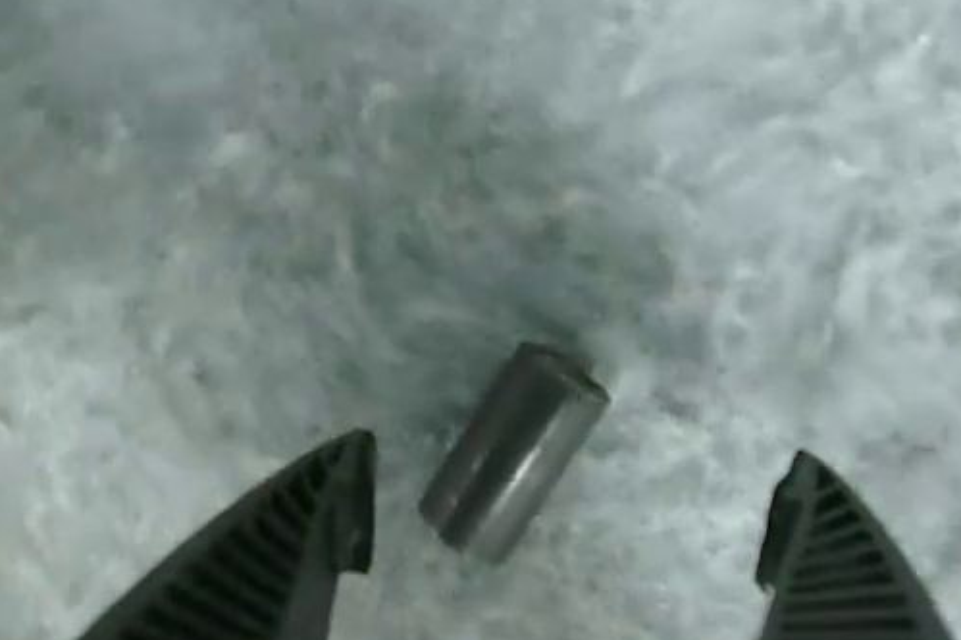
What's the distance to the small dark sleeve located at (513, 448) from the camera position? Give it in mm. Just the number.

145

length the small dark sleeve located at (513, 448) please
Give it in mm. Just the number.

37

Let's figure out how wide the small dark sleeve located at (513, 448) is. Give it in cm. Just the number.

1.7

